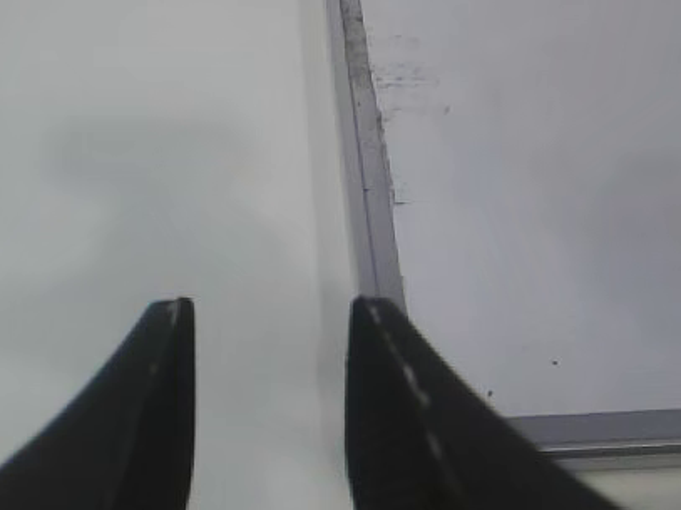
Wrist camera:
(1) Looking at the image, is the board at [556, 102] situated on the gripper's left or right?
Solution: right
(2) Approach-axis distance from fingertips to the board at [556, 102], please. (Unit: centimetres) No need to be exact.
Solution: 28
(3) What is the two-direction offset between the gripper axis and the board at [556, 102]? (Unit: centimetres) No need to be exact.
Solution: right by 14; down by 5
